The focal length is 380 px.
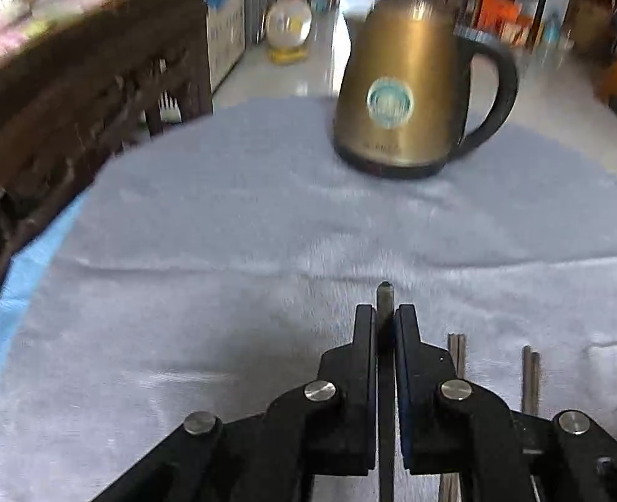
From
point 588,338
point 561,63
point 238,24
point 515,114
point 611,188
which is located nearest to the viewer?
point 588,338

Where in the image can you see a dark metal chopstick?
[384, 296]

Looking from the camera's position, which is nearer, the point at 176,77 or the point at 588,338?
the point at 588,338

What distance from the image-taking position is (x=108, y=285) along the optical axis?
33.9 cm

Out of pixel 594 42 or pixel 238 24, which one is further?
pixel 594 42

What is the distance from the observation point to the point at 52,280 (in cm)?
33.6

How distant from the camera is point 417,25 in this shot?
1.118 ft

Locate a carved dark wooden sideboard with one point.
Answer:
(37, 89)

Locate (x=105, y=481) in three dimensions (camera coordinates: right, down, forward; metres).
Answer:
(-0.159, 0.170, 0.218)

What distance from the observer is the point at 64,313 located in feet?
1.027

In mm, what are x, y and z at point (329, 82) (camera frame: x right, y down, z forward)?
(101, -991, 2109)

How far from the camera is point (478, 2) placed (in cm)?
312.2

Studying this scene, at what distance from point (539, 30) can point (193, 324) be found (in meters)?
4.786

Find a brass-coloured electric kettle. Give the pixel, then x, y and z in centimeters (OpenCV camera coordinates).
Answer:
[408,102], at (10.5, -16.1, 38.2)

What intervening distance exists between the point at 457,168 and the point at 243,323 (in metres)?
0.341

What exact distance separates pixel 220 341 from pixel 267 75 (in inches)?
86.10

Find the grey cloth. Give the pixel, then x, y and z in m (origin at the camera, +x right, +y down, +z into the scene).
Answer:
[230,239], at (-0.079, -0.011, 0.383)

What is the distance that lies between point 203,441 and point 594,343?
0.364 meters

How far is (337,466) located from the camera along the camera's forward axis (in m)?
0.072

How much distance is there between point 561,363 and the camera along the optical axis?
10.78 inches

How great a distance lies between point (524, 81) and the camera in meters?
2.382
